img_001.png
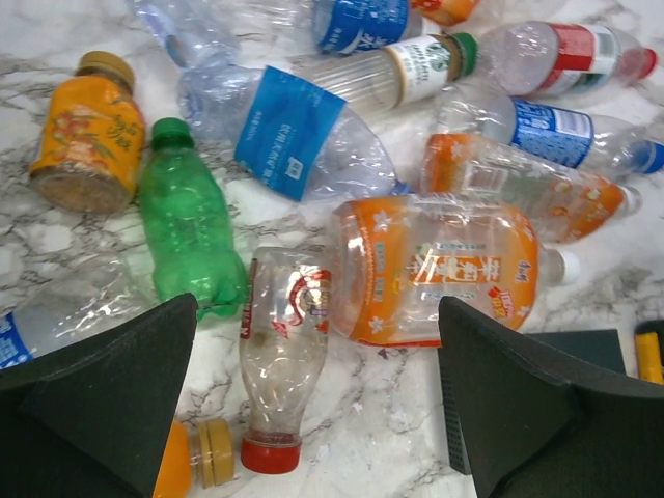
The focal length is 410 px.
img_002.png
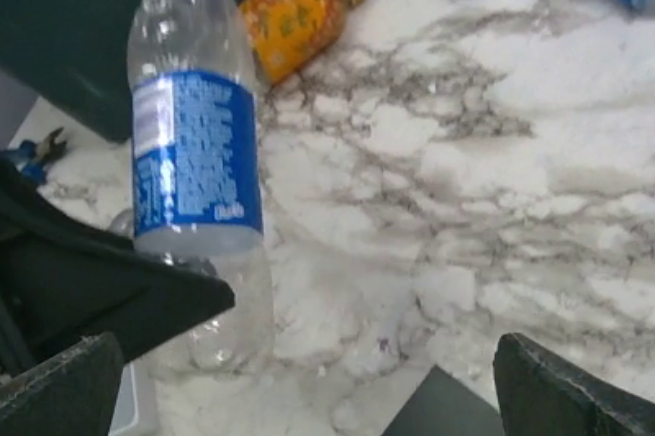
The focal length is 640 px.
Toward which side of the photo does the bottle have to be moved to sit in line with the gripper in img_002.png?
right
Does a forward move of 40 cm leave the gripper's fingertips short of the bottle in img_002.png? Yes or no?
No
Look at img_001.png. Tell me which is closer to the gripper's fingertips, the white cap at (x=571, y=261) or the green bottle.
green bottle
